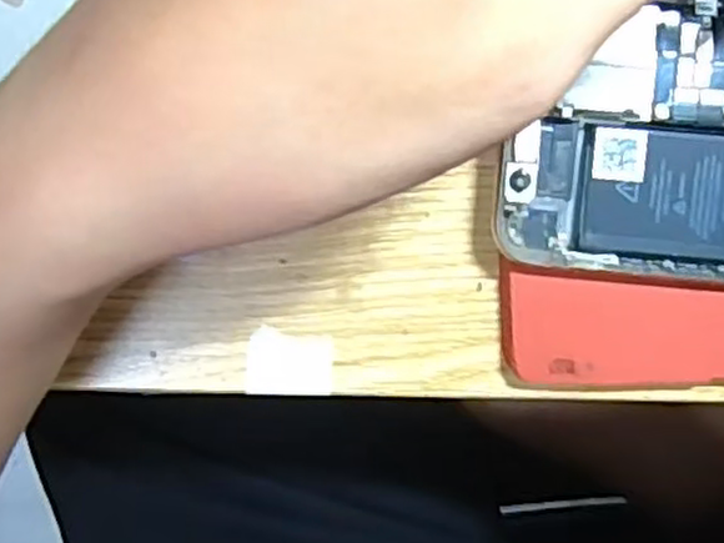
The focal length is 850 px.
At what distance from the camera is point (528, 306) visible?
0.736ft

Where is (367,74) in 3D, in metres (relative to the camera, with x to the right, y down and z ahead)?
(0.001, -0.029, 0.120)

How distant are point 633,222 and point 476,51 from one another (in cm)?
10.5

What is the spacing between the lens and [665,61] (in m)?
0.21

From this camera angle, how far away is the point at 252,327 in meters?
0.24

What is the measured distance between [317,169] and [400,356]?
0.12 metres

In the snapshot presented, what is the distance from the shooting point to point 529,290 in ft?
0.73

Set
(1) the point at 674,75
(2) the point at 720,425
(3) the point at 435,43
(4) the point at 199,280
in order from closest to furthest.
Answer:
(3) the point at 435,43, (1) the point at 674,75, (4) the point at 199,280, (2) the point at 720,425

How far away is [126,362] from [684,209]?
153 millimetres

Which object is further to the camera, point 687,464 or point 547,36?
point 687,464

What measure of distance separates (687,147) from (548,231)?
3.9 cm

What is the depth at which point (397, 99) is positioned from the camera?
0.12 metres

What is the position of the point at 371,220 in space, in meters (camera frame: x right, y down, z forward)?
(0.002, -0.015, 0.229)

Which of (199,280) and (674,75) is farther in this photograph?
(199,280)

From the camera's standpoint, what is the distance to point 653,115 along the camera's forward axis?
209 millimetres

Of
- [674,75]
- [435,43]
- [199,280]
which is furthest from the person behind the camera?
[199,280]

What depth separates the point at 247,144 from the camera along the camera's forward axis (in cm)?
12.4

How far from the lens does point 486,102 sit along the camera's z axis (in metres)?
0.13

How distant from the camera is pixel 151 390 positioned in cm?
24.1

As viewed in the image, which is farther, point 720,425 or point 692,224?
point 720,425

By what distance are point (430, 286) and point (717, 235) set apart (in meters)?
0.07

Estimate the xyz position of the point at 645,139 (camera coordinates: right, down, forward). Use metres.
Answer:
(0.070, -0.033, 0.210)

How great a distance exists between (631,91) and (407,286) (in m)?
0.08
